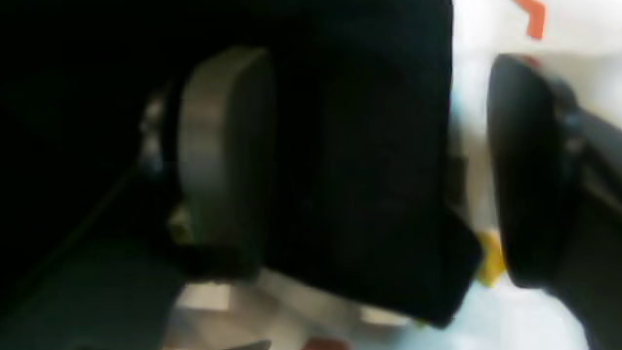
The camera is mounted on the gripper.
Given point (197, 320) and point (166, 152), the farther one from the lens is point (197, 320).
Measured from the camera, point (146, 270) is 8.5cm away.
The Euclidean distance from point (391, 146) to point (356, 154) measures 0.7cm.
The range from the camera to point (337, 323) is 13.8cm.
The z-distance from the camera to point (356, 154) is 10.3cm.
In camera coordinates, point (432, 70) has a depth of 9.6cm.
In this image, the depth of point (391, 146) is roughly 10.1cm.
